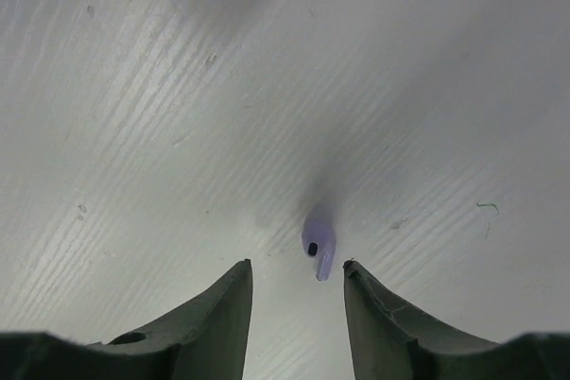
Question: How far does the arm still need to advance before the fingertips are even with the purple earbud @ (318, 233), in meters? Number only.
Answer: 0.020

